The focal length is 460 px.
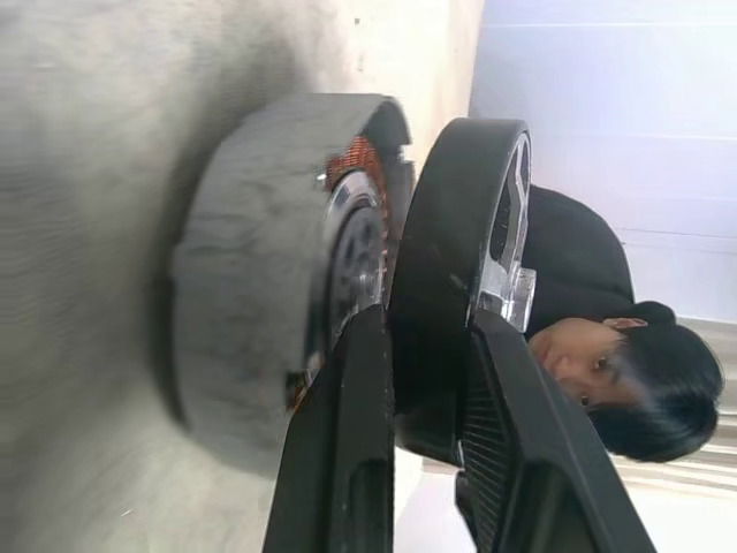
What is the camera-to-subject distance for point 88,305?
76 millimetres

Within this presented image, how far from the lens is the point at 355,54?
17.7 cm

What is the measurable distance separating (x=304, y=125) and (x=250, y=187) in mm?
22

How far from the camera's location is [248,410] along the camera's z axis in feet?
0.291

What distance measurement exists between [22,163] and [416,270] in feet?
0.201

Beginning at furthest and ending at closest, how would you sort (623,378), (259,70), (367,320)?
1. (623,378)
2. (259,70)
3. (367,320)

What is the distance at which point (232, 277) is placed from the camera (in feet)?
0.280

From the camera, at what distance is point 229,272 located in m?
0.085

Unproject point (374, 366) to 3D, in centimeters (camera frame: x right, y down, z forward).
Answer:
(0.1, 1.3, 7.0)

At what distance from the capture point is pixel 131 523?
0.092m

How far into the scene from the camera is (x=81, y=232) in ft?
0.239

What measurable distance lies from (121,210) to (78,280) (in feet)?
0.046

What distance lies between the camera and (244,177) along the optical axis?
0.298 feet

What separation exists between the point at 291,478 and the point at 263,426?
0.098ft

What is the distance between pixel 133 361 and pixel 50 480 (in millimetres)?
23

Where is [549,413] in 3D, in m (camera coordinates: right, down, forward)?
(0.025, 0.019, 0.064)

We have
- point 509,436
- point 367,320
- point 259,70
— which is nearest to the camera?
point 509,436

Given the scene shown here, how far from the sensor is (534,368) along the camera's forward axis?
0.070m

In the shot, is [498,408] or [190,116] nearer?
[498,408]

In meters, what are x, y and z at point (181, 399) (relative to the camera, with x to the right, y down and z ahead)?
(-0.040, 0.025, 0.097)

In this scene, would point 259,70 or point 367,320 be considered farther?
point 259,70

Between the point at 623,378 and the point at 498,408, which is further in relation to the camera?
the point at 623,378
